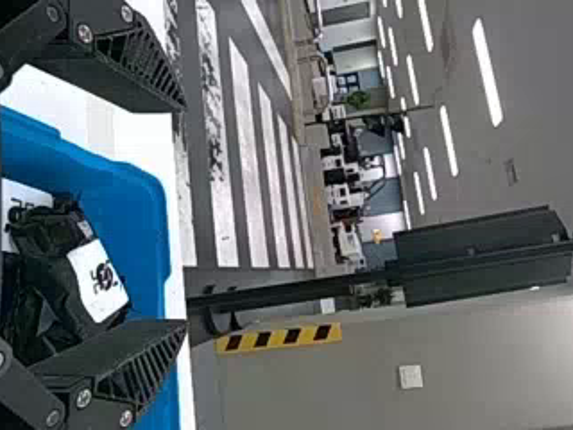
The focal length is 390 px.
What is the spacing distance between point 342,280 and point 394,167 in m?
6.29

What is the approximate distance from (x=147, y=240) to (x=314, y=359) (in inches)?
82.17

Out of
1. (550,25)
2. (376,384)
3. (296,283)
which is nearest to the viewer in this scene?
(296,283)

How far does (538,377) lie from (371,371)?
0.93 metres

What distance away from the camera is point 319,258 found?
7.14 meters

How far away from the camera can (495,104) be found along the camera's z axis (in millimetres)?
4144

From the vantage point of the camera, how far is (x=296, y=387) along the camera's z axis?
2352 mm

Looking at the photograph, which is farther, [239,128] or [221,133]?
[239,128]

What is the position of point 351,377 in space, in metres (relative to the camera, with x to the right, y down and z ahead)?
(0.391, 0.966, 2.284)

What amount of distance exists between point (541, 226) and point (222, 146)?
2351 mm

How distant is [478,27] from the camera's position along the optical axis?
4282mm

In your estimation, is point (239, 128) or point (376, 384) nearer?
point (376, 384)

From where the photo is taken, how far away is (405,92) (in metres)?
6.88

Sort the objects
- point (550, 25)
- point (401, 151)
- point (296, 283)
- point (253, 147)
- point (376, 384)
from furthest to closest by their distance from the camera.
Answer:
point (401, 151), point (253, 147), point (550, 25), point (376, 384), point (296, 283)

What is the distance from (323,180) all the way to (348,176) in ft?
1.67

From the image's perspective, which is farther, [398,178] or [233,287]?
[398,178]

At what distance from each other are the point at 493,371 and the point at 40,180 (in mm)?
2400

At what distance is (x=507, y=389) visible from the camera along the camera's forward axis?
2070 millimetres

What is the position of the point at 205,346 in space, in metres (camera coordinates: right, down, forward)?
(-0.473, 0.777, 2.350)

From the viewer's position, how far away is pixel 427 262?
1584mm

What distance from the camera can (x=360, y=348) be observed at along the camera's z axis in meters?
2.30

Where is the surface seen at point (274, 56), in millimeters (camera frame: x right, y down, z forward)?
(-167, -2424, 5968)

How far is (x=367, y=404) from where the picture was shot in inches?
88.21
